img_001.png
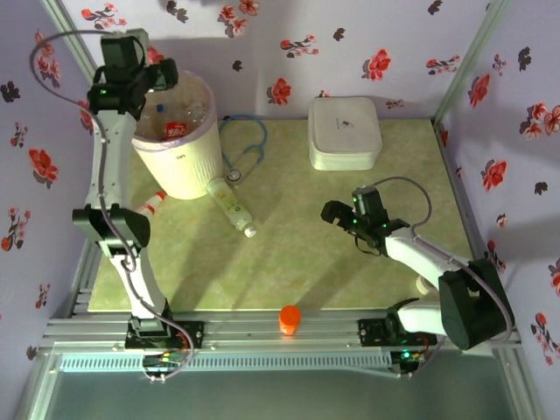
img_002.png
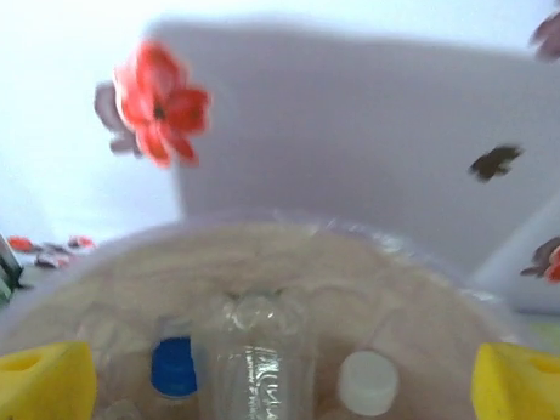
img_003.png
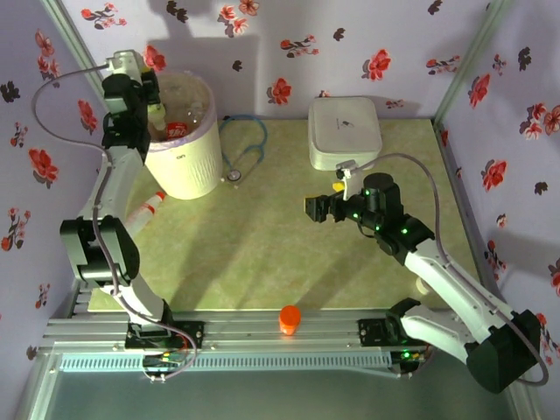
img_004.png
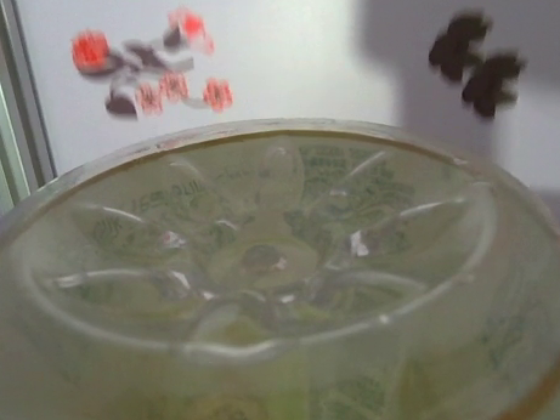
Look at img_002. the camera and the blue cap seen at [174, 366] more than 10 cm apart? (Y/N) Y
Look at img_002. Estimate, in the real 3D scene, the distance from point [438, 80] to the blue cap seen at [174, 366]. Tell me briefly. I'd say 24.5 cm.
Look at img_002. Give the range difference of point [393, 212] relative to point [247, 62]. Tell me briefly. 11.8 cm farther.
